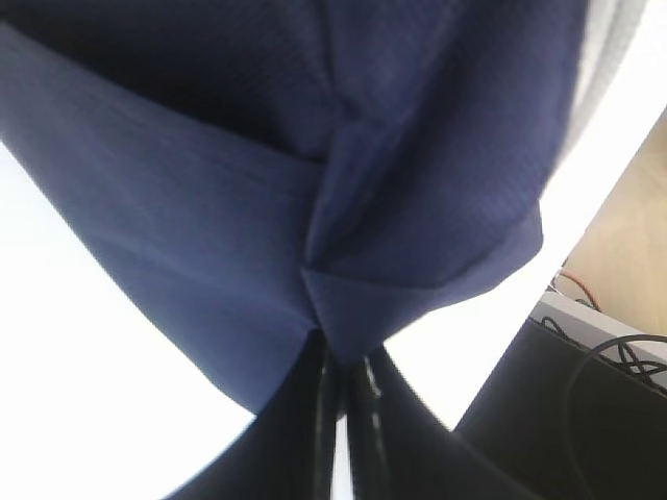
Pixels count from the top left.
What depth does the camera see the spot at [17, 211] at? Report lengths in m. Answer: roughly 0.240 metres
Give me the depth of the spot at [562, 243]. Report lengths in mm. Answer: roughly 306 millimetres
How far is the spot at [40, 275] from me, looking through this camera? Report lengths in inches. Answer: roughly 9.4 inches
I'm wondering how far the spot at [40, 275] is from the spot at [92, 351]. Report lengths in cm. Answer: roughly 4.3 centimetres
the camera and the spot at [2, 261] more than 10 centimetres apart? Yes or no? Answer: yes
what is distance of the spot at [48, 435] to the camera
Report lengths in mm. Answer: roughly 242 millimetres
